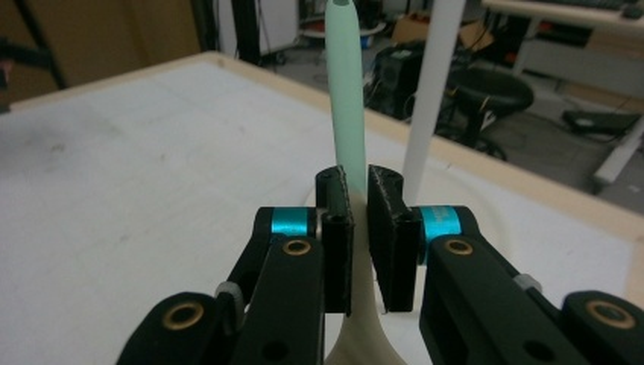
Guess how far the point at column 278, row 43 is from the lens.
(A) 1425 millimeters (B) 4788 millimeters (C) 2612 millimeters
(C) 2612 millimeters
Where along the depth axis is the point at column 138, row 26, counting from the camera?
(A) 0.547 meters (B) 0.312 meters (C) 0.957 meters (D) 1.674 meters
(D) 1.674 meters
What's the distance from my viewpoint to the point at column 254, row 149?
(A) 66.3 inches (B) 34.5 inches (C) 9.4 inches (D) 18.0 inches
(D) 18.0 inches
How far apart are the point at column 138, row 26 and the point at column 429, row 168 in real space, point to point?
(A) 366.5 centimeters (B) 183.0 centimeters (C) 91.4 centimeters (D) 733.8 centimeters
(B) 183.0 centimeters
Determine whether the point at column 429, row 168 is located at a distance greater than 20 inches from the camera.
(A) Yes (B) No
(B) No
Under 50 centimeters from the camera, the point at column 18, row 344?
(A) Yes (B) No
(A) Yes
